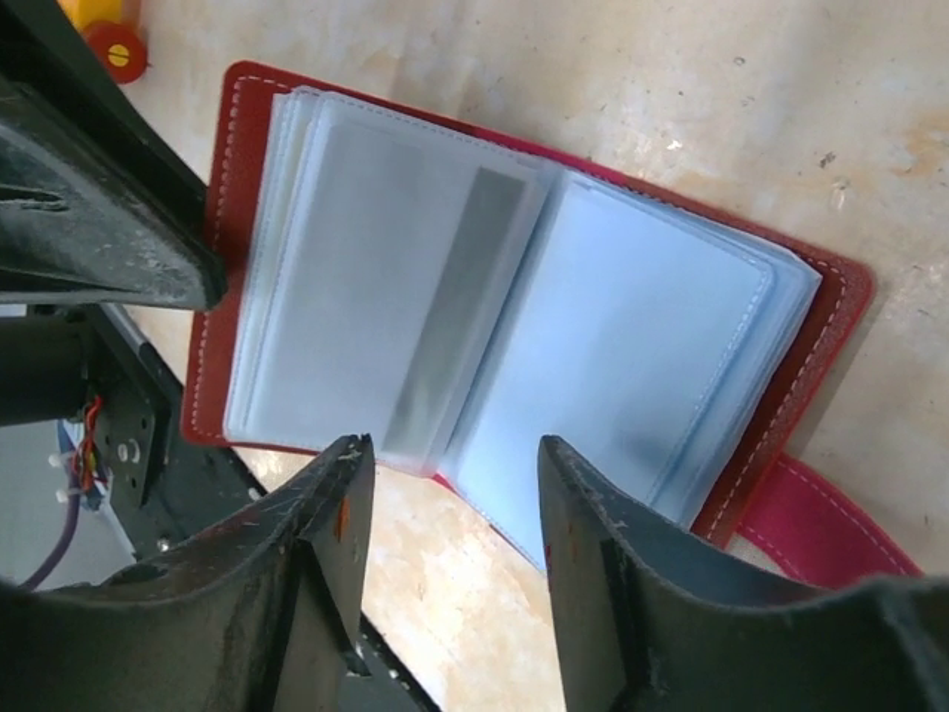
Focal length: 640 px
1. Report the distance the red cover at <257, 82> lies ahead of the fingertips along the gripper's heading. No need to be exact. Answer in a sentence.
The forward offset of the red cover at <257, 82> from the gripper's fingertips along the approach axis is 5 centimeters.
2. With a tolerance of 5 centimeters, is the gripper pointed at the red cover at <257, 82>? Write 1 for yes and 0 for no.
0
